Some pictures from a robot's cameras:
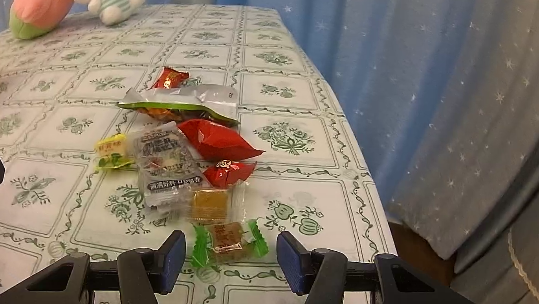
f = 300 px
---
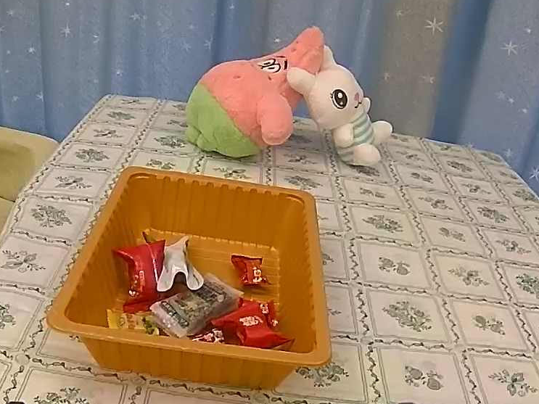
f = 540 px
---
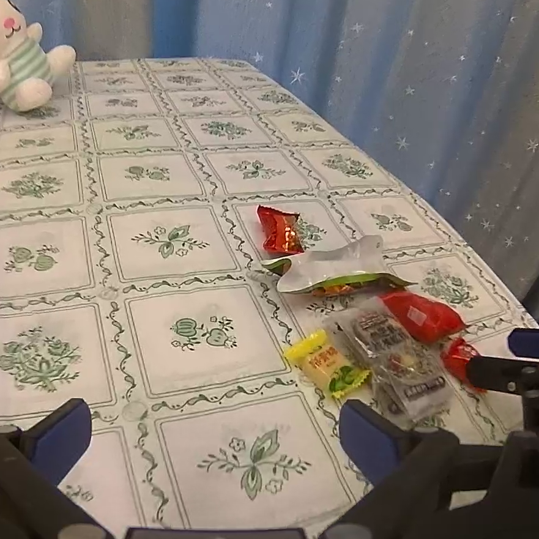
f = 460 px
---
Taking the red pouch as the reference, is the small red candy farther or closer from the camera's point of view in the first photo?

farther

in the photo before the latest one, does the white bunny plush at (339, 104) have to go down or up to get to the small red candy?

down

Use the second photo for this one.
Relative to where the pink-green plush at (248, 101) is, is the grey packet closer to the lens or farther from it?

closer

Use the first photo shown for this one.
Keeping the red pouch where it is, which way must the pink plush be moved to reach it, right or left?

right

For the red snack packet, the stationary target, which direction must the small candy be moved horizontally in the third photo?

right

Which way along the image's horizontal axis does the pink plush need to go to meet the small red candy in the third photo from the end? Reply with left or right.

right

